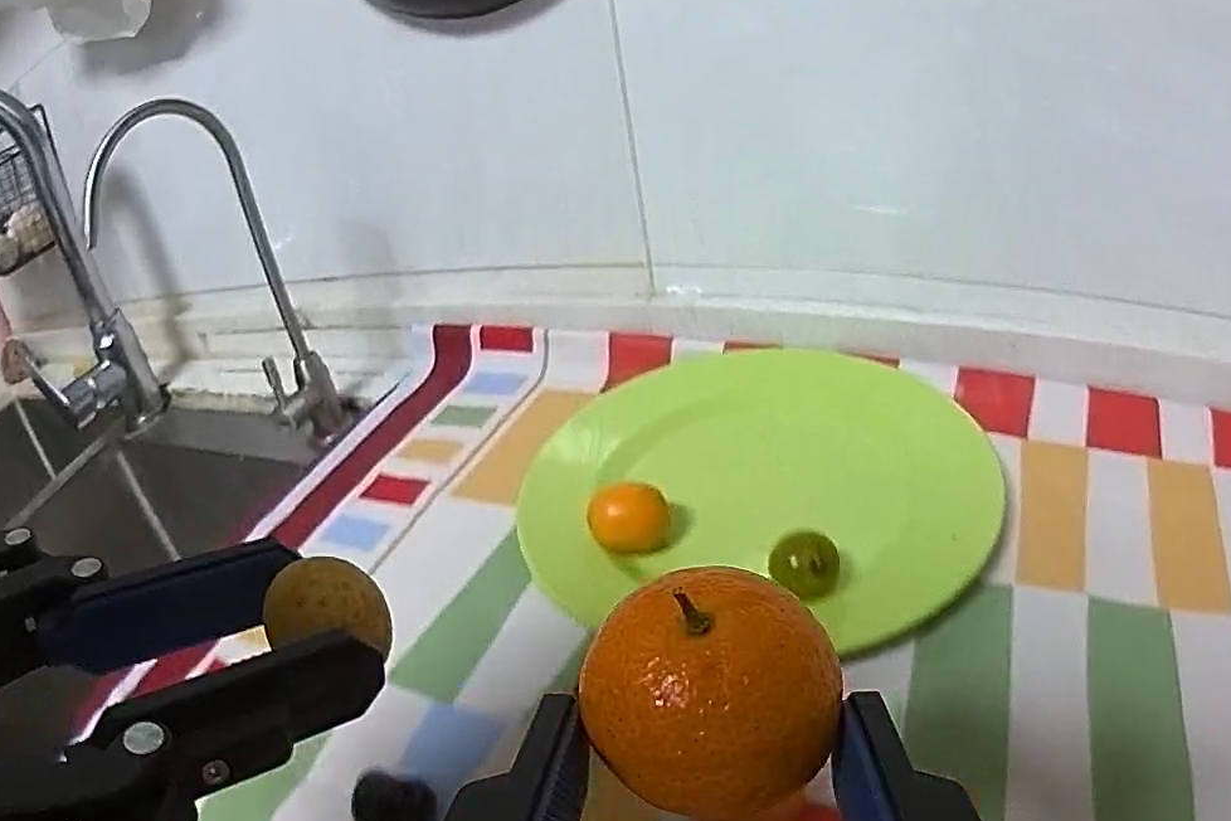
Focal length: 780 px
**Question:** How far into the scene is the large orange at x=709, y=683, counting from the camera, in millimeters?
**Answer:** 107mm

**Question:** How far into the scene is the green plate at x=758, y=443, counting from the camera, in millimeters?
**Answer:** 389mm

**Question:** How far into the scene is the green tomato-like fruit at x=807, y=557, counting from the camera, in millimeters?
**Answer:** 291mm

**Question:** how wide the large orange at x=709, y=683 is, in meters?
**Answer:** 0.040m

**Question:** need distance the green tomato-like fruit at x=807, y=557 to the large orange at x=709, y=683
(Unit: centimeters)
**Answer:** 18.8cm

